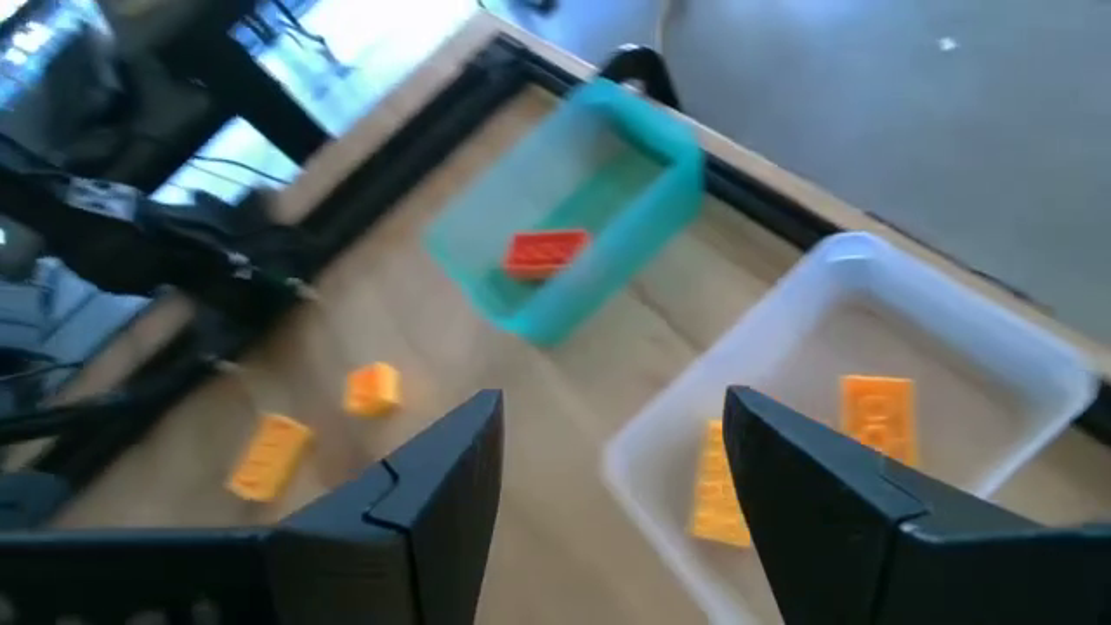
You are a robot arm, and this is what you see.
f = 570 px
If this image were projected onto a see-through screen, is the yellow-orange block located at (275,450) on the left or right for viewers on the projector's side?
left
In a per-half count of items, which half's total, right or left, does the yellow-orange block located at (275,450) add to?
left
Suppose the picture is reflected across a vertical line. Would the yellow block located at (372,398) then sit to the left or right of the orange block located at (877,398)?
right
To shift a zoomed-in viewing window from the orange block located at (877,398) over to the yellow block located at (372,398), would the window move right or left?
left
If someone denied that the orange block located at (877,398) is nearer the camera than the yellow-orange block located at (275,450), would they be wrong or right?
wrong
